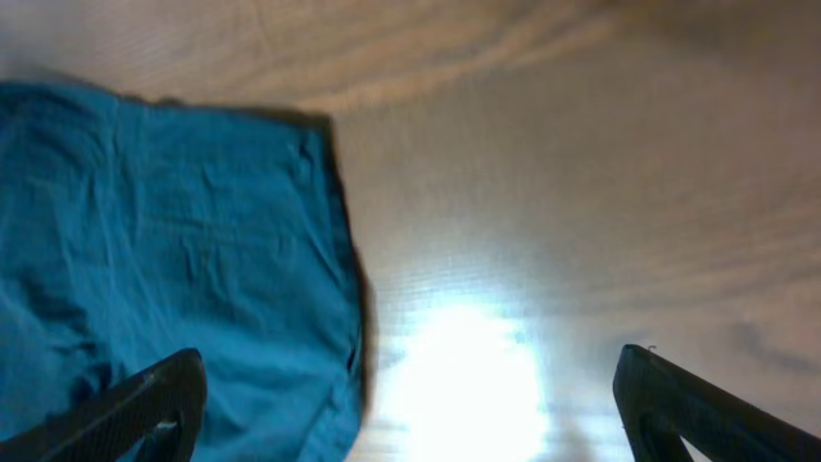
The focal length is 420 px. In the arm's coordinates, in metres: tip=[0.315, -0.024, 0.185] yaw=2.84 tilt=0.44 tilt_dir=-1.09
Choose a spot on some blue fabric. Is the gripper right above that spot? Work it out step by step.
Blue fabric: at (175, 238)
Where the gripper would land: (500, 247)
Offset right in the image ≈ -0.285 m
Offset up in the image ≈ -0.009 m (measured in the arm's xy plane; from this camera angle, the point appears above the landing spot)
Image right, in the arm's axes = (cos(yaw), sin(yaw)) = (cos(2.84), sin(2.84)) = (-0.955, 0.297)
Image up, in the arm's axes = (-sin(yaw), cos(yaw)) = (-0.297, -0.955)
Move = offset right × image right + offset up × image up = -0.285 × (-0.955, 0.297) + (-0.009) × (-0.297, -0.955) = (0.275, -0.076) m
New position = tip + move = (0.315, -0.024) + (0.275, -0.076) = (0.590, -0.100) m
Distance to move = √(0.275² + (-0.076)²) = 0.285 m
Lined up (within 0.02 m)? 0.285 ≥ 0.02, so no
